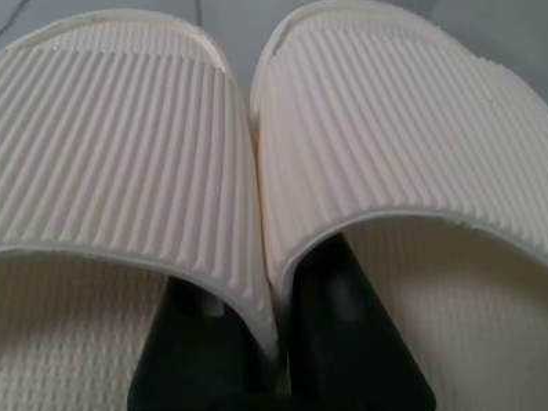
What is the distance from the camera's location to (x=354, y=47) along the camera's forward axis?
144 mm

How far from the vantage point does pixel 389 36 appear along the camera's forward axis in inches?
6.06

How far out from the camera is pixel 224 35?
20.60 inches

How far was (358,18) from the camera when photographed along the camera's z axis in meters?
0.17

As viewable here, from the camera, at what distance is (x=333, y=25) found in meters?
0.17

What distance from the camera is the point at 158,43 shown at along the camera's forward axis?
0.525ft

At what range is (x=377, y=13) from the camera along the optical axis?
18.1 centimetres

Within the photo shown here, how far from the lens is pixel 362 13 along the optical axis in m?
0.18
